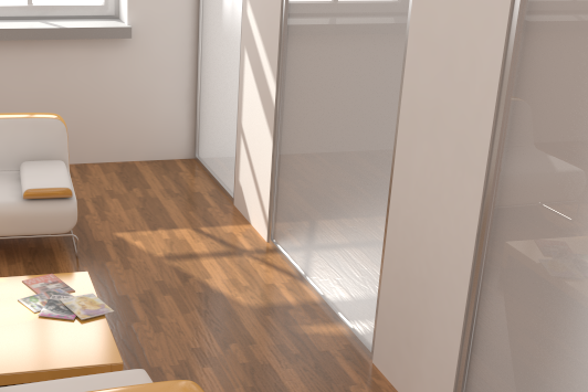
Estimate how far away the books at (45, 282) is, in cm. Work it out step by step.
Opposite edges: (22, 281), (74, 292)
Physical size ≈ 26.1 cm
Apparent size = √((74 - 22)² + (292 - 281)²) = 53 px
Focal length ≈ 980 px
Distance = focal length × physical size / apparent size = 980 × 26.1 / 53 = 482.6 cm
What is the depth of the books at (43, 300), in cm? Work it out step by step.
Opposite edges: (21, 303), (72, 288)
Physical size ≈ 25.0 cm
Apparent size = √((72 - 21)² + (303 - 288)²) = 53 px
Distance = focal length × physical size / apparent size = 980 × 25.0 / 53 = 462.3 cm
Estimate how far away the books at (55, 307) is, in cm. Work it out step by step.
Opposite edges: (38, 315), (75, 315)
Physical size ≈ 17.6 cm
Apparent size = 75 - 38 = 37 px
Distance = focal length × physical size / apparent size = 980 × 17.6 / 37 = 466.2 cm
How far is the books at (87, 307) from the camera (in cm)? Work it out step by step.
Opposite edges: (56, 295), (112, 311)
Physical size ≈ 27.1 cm
Apparent size = √((112 - 56)² + (311 - 295)²) = 58 px
Distance = focal length × physical size / apparent size = 980 × 27.1 / 58 = 457.9 cm
